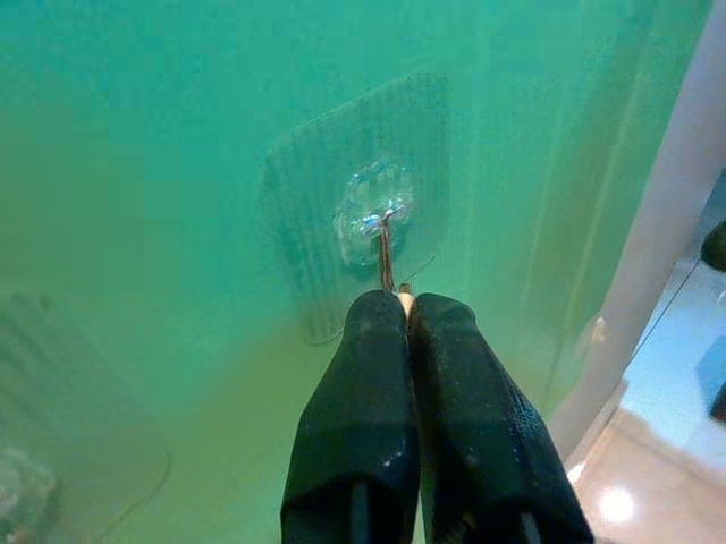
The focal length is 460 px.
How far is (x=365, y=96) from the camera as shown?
0.102 metres

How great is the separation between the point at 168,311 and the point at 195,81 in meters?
0.044

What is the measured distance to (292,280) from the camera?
11.2 cm

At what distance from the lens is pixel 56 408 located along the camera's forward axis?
0.278 ft

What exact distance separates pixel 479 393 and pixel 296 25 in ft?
0.232

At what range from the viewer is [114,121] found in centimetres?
7.1

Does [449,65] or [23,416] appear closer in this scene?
[23,416]

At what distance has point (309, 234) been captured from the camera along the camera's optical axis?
0.357 feet

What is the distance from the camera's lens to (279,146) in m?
0.093

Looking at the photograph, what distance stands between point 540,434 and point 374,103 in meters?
0.077

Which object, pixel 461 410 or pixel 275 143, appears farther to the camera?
pixel 275 143

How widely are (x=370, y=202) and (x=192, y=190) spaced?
1.84 inches

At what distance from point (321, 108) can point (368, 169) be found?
0.022m

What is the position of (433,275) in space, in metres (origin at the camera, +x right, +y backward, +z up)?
(0.023, -0.153, -0.001)

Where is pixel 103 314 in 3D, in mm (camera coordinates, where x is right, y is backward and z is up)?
(-47, -83, -7)

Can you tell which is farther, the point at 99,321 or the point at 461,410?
the point at 99,321

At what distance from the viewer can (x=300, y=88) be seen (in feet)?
0.295

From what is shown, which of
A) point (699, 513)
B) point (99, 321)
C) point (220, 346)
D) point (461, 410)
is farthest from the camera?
point (699, 513)

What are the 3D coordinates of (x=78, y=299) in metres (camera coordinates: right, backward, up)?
(-0.049, -0.079, -0.004)

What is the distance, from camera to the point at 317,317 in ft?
0.402

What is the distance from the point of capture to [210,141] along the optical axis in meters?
0.082

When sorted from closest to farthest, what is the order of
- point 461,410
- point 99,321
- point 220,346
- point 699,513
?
point 461,410, point 99,321, point 220,346, point 699,513
